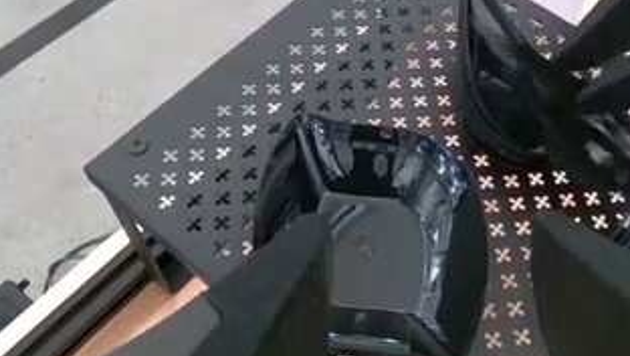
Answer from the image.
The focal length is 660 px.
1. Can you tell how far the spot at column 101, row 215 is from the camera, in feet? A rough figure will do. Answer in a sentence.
It's about 4ft away.
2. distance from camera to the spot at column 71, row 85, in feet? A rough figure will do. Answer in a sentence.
The spot at column 71, row 85 sits about 5ft away.
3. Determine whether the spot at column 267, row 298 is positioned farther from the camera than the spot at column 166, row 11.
No.
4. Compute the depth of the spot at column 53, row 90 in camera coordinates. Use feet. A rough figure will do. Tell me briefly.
5ft or so.
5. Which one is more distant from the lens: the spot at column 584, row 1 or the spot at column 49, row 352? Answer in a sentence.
The spot at column 584, row 1 is the more distant one.
